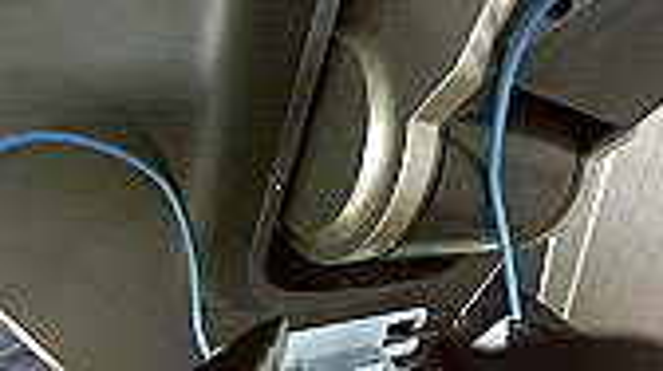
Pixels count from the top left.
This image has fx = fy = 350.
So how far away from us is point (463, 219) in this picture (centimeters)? roughly 16.6 centimeters
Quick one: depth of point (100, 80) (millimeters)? roughly 154 millimeters
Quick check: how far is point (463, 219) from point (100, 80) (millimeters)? roughly 174 millimeters
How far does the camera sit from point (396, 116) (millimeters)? roughly 135 millimeters
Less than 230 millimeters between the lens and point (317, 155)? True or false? true
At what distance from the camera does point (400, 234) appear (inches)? roughly 5.9 inches
